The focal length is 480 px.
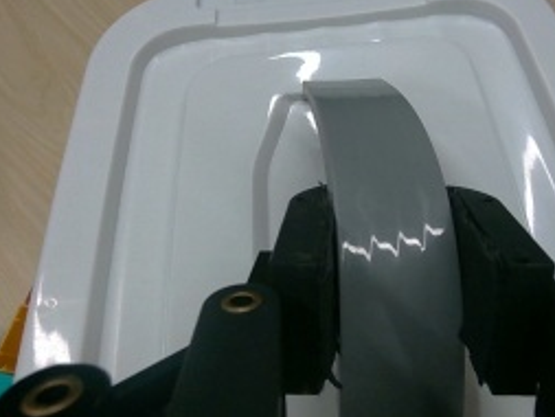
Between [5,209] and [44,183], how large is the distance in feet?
0.09

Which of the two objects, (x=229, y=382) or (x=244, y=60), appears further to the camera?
(x=244, y=60)

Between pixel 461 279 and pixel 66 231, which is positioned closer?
pixel 461 279

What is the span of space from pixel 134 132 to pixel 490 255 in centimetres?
14.8

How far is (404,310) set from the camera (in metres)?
0.08

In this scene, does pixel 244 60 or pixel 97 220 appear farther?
pixel 244 60

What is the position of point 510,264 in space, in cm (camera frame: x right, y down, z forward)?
(3.6, 0.9, 6.9)

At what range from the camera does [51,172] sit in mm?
326

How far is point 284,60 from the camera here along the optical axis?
0.19 meters

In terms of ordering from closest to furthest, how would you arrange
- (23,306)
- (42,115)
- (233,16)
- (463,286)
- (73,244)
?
1. (463,286)
2. (73,244)
3. (233,16)
4. (23,306)
5. (42,115)

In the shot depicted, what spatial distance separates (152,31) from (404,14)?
100mm

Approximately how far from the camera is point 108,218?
169mm

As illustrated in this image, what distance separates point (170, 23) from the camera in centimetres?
19.4

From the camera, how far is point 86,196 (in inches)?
6.62

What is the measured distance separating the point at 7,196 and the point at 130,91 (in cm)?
17.9

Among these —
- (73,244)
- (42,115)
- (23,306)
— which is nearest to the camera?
(73,244)

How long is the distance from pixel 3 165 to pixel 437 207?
32.1 cm

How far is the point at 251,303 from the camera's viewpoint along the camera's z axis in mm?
74

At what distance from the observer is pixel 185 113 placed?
19.2 centimetres

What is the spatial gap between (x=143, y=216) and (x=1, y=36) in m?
0.30

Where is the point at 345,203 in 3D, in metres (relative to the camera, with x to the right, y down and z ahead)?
(0.013, -0.001, 0.091)

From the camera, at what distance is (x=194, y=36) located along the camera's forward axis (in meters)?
0.20

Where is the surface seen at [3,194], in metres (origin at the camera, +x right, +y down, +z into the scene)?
(-0.168, -0.009, 0.325)
